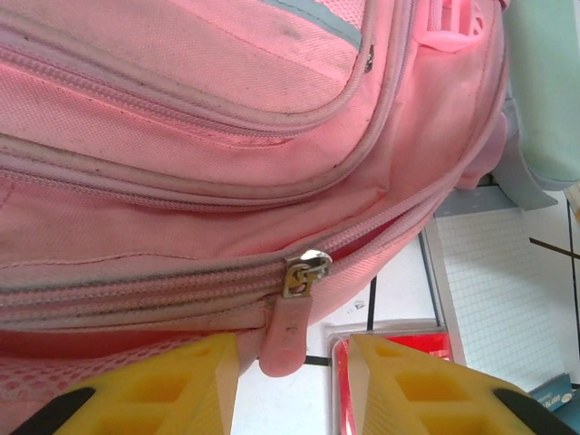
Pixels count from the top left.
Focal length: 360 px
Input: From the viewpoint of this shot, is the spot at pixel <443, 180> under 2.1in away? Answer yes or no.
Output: No
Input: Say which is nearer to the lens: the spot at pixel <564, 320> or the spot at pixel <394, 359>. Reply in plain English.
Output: Between the spot at pixel <394, 359> and the spot at pixel <564, 320>, the nearer to the camera turns out to be the spot at pixel <394, 359>.
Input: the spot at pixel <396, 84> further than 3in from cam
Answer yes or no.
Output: Yes
